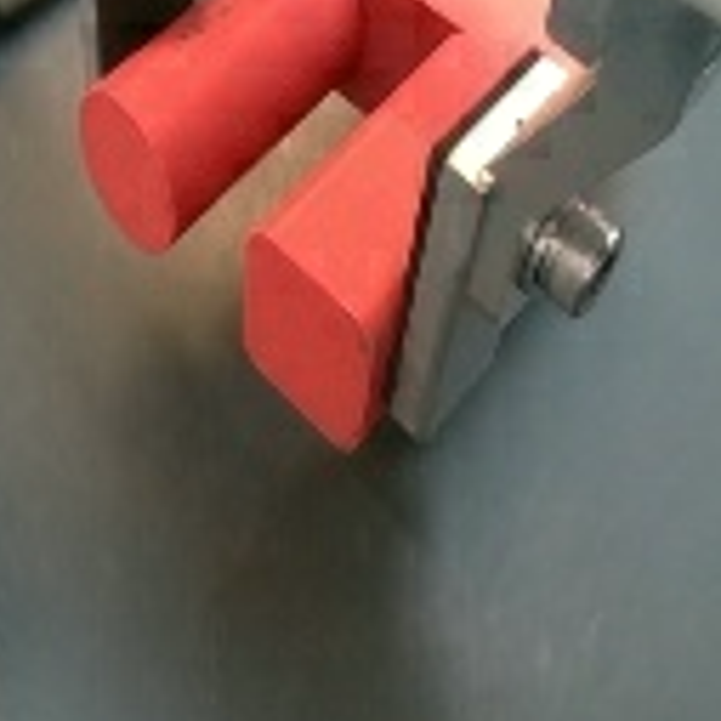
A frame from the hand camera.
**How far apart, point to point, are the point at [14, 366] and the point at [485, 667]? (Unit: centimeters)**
9.7 centimeters

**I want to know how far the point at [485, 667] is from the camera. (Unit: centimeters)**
15.0 centimeters

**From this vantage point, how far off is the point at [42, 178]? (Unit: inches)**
7.5 inches

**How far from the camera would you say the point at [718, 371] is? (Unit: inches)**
7.2 inches

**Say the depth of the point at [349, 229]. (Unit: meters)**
0.132 meters

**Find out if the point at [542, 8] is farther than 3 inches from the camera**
yes

